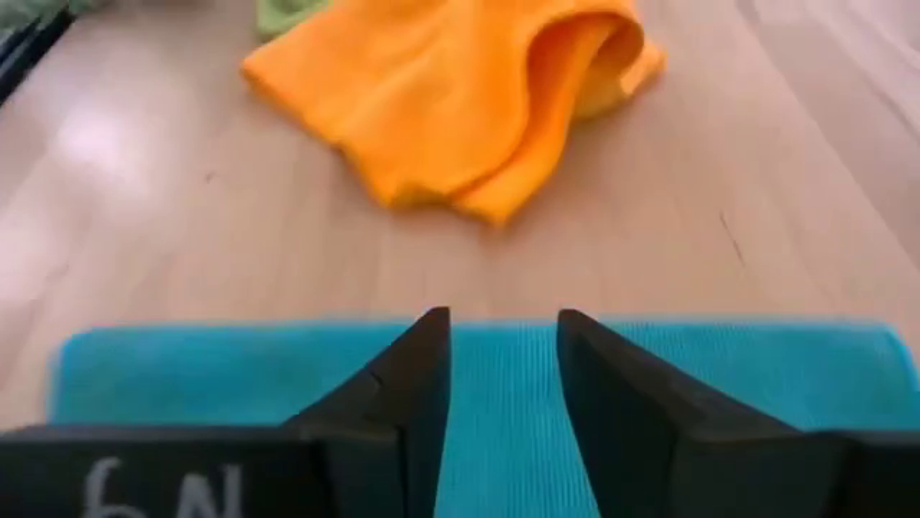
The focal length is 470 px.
Are the jaws nearer the turquoise towel near 822,374 or the orange cloth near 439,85? -> I'd say the turquoise towel.
